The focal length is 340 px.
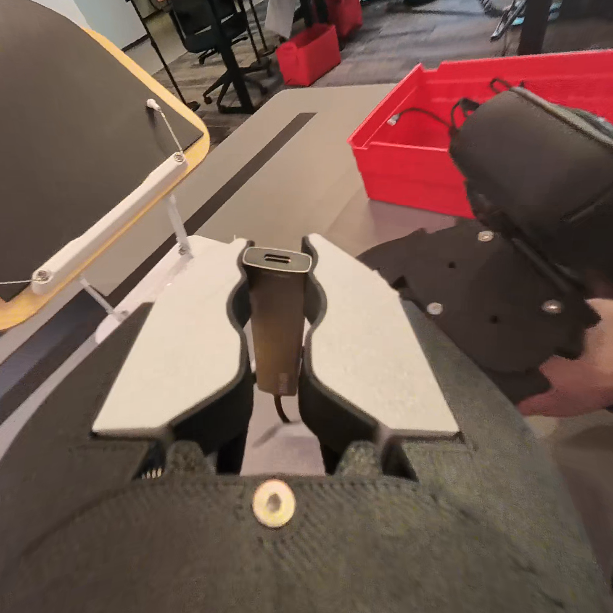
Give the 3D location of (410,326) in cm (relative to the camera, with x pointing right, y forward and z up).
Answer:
(2.5, 8.9, -0.4)

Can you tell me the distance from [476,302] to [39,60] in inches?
20.10

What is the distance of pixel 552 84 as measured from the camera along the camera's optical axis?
16.95 inches

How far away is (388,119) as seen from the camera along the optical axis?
0.477m

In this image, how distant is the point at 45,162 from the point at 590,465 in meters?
0.548

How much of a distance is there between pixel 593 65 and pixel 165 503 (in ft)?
1.929

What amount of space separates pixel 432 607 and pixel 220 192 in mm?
666

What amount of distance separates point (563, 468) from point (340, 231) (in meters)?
0.332

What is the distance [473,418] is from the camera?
0.231 ft

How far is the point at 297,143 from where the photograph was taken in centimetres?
66.3

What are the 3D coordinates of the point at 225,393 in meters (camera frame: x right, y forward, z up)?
(-0.017, 0.070, -0.017)

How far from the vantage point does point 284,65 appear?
2479 mm

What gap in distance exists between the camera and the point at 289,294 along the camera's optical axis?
0.113 m

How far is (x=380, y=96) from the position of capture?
68.0 centimetres

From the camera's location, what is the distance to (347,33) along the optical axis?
2.910 meters

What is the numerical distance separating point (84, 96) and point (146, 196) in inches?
5.90

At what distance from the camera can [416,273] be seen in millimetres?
170

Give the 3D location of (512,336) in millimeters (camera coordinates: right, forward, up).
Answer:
(82, 147, -10)
